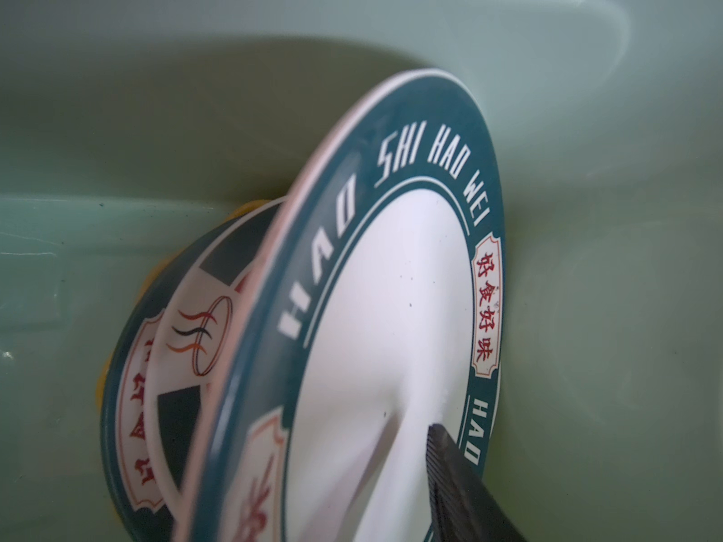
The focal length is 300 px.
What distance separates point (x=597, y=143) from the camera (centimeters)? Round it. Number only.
11
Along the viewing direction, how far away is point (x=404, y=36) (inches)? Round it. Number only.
3
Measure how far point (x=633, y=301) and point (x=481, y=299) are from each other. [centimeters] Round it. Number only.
6
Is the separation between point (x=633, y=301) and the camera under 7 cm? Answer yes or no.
No.
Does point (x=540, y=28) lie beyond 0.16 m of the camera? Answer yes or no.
No.
